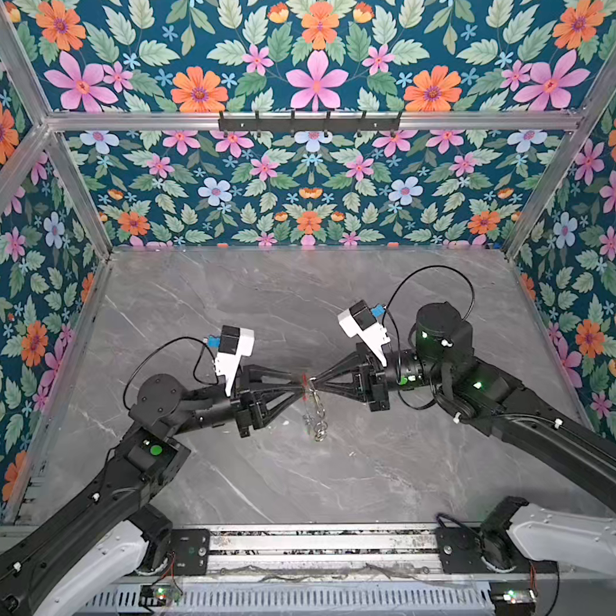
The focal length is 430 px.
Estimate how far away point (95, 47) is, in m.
0.838
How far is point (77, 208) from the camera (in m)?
1.122
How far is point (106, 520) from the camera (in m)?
0.516
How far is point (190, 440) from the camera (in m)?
0.890
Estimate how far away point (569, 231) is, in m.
1.027
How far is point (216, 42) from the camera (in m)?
0.834
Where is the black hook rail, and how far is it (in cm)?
(363, 124), 93.8 cm
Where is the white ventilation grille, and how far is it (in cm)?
(104, 601), 71.5 cm
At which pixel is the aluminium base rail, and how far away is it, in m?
(278, 551), 0.768 m
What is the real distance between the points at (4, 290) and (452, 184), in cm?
107.7
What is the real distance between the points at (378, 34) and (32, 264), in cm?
87.2
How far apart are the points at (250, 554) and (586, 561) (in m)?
0.518
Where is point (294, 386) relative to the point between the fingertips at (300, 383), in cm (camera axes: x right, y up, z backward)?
-1.0, 0.1, 2.1
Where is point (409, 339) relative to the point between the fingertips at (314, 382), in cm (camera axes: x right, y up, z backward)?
13.7, 6.7, 2.4
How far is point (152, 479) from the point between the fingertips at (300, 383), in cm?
23.7
